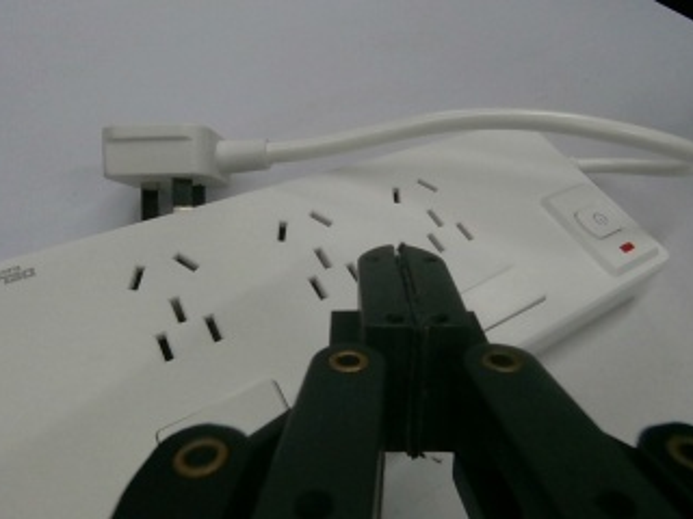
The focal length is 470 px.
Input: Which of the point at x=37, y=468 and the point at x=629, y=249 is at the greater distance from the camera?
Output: When the point at x=37, y=468 and the point at x=629, y=249 are compared by camera distance, the farther is the point at x=629, y=249.
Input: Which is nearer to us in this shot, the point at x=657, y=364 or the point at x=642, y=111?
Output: Comparing how far the point at x=657, y=364 and the point at x=642, y=111 are from the camera, the nearer is the point at x=657, y=364.
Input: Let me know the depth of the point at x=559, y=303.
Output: The estimated depth of the point at x=559, y=303 from the camera is 149mm.
